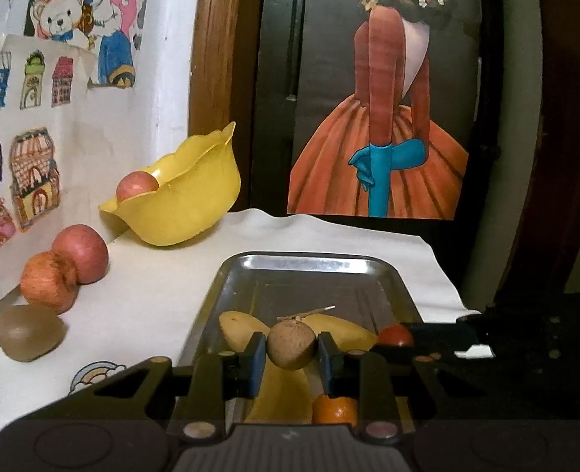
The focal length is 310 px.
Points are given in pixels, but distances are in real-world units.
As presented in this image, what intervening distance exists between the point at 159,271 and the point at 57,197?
0.528 ft

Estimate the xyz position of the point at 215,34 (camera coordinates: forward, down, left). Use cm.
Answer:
(46.8, -37.0, 13.3)

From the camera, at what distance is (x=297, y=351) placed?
13.5 centimetres

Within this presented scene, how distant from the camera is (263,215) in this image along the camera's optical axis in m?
0.539

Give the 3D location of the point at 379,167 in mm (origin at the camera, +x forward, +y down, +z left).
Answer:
(848, -200, -254)

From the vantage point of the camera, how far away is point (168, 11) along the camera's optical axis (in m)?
0.442

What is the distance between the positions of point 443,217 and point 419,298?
739mm

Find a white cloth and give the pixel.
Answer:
(154, 284)

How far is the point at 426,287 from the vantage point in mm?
361

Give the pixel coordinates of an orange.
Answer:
(335, 410)

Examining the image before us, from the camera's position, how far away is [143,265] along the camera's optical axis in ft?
1.175

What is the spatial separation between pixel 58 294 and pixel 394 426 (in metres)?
0.301

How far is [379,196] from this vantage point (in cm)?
88.4

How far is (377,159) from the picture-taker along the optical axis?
83.7 centimetres

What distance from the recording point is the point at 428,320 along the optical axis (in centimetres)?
28.9

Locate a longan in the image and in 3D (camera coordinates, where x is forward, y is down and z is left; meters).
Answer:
(291, 346), at (0.136, 0.050, -0.001)

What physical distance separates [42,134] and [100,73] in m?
0.139

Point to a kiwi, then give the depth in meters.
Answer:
[31,332], 0.175 meters

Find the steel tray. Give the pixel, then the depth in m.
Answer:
(309, 263), 0.375 m

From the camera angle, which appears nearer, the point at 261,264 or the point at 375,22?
the point at 261,264

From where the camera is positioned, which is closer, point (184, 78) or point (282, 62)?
point (184, 78)
